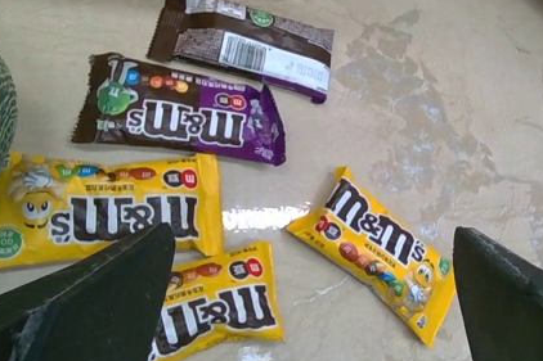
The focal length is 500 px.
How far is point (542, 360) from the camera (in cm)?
8.7
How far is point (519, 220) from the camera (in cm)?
43.1
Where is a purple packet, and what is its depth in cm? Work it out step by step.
Pixel: (140, 103)
Endpoints: (86, 96), (279, 118)
Size in the image = sqrt((279 - 86)^2 + (118 - 96)^2) = 194 px
Physical size: about 12.0 cm
Distance from the camera = focal length * physical size / size in the image = 500 * 12.0 / 194 = 30.9 cm
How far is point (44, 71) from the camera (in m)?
0.304
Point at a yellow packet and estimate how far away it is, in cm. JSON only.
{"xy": [49, 210], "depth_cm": 26.6}
